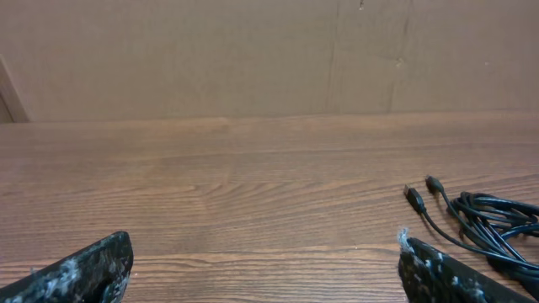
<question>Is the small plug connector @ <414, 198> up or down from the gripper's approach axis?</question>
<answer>down</answer>
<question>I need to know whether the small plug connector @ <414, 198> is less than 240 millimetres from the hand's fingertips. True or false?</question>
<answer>false</answer>
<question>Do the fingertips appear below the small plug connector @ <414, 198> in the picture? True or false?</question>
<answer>true</answer>
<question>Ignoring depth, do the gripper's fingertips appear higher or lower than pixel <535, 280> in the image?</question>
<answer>higher</answer>
